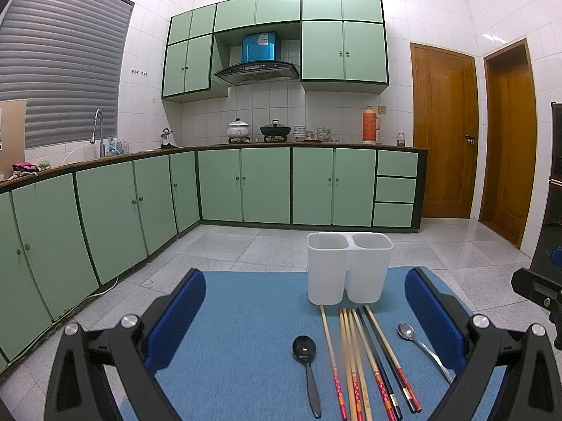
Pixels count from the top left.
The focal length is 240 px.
Sweeping a vertical line from the image's left edge toward its right, would it reach the silver spoon at x=406, y=331 before the black spoon at x=303, y=346?
Answer:
no
After turning this image a quarter turn clockwise, is the silver spoon at x=406, y=331 above or below the black spoon at x=303, y=346?
Answer:
below
